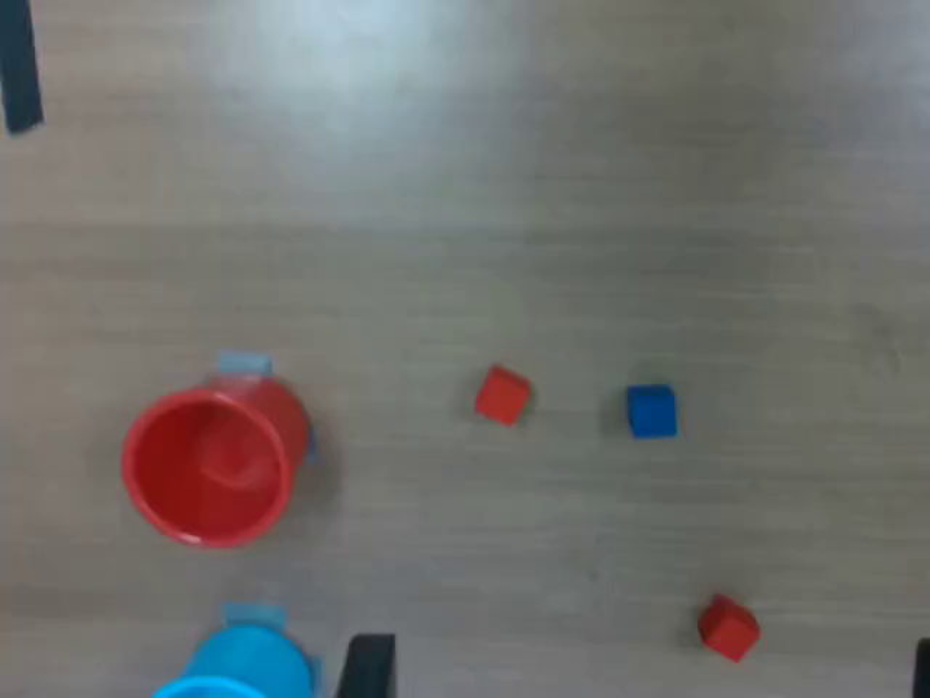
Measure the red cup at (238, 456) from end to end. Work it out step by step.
Real span ≈ 10.7 cm
Endpoints: (131, 498), (308, 429)
Apparent span = √((308 − 131)² + (498 − 429)²) = 190 px
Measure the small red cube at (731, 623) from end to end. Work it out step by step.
Real span ≈ 3.2 cm
Endpoints: (715, 649), (743, 606)
Apparent span = √((743 − 715)² + (649 − 606)²) = 51 px
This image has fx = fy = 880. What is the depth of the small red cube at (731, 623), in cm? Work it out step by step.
Depth = focal length × real span ÷ apparent span = 880 × 3.2 ÷ 51 = 55.2 cm
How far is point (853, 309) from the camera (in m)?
0.520
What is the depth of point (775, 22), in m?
0.485
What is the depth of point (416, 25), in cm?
49.9
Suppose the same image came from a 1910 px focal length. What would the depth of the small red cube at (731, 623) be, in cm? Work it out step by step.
Depth = focal length × real span ÷ apparent span = 1910 × 3.2 ÷ 51 = 119.8 cm
